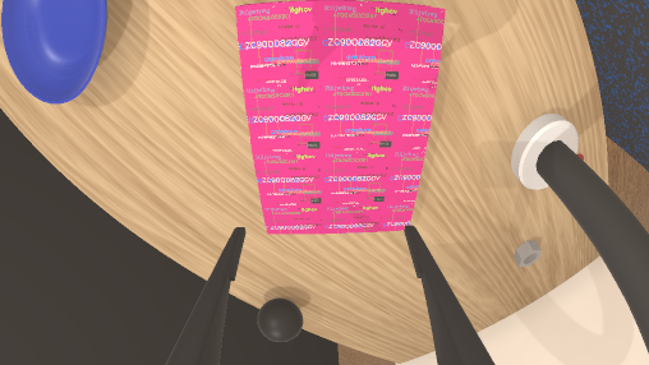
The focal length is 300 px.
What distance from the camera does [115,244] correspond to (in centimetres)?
48.4

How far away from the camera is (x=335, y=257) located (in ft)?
1.175

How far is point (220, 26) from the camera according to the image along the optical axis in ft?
0.647

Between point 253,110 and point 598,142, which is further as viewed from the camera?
point 598,142

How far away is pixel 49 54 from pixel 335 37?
0.285 metres

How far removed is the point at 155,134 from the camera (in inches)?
9.91

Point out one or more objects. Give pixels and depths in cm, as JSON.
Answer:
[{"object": "nut", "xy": [526, 250], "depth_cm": 35.5}, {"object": "book", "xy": [339, 110], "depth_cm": 21.3}, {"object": "ball", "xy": [280, 319], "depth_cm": 36.6}, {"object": "bowl", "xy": [56, 19], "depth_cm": 16.6}]

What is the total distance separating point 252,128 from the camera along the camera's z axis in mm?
220

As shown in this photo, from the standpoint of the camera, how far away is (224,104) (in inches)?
9.34

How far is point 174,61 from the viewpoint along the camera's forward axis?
21.2 centimetres

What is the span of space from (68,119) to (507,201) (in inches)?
20.50

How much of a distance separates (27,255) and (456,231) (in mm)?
675

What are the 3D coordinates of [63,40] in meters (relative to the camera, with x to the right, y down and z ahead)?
(-0.253, -0.131, 0.180)

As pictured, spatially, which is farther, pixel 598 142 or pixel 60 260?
pixel 60 260

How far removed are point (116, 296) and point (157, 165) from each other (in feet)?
1.153

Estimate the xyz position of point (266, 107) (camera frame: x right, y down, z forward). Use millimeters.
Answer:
(-43, -55, 210)

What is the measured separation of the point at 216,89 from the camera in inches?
9.02

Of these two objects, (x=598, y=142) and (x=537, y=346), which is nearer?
(x=598, y=142)
